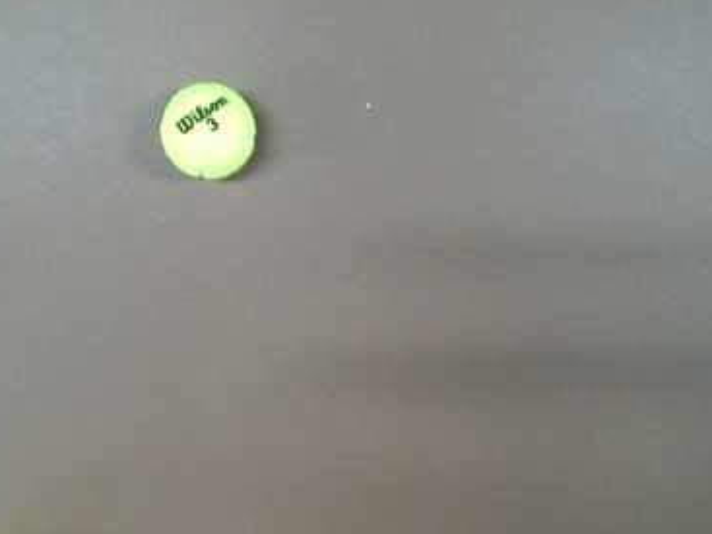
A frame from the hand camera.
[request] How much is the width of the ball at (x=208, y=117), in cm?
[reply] 6.7
